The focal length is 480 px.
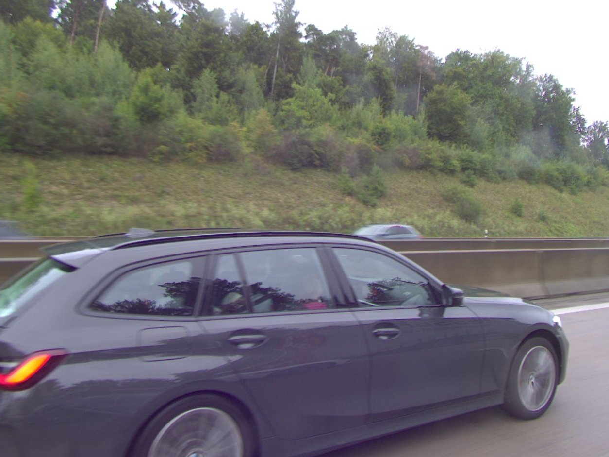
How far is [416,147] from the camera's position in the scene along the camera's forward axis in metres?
53.6

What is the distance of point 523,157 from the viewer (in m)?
68.7

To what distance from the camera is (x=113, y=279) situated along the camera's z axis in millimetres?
3561

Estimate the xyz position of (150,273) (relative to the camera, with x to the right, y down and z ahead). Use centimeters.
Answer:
(-77, 22, 236)

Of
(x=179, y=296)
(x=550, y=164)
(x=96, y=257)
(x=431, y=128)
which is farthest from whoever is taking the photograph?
(x=431, y=128)

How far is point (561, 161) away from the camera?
75.3 meters

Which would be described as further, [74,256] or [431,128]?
[431,128]

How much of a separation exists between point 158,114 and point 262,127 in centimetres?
952

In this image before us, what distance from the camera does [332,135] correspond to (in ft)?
142

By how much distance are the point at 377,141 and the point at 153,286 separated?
49.3 m

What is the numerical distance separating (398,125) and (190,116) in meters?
40.6

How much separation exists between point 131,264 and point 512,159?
7286 centimetres

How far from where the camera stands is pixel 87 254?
233cm

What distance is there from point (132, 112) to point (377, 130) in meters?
25.4

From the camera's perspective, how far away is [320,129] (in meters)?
42.7

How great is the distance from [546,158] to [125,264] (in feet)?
274

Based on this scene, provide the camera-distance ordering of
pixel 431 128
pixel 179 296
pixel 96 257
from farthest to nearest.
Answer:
pixel 431 128 > pixel 179 296 > pixel 96 257

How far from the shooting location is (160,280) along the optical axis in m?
2.45

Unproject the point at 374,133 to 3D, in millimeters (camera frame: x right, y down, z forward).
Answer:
(7161, -9399, 49463)

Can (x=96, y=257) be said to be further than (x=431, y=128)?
No

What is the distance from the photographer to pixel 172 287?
8.11 feet

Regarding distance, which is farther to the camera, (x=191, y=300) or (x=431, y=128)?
(x=431, y=128)

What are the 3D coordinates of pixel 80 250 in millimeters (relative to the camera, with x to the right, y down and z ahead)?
(-1115, 107, 2332)
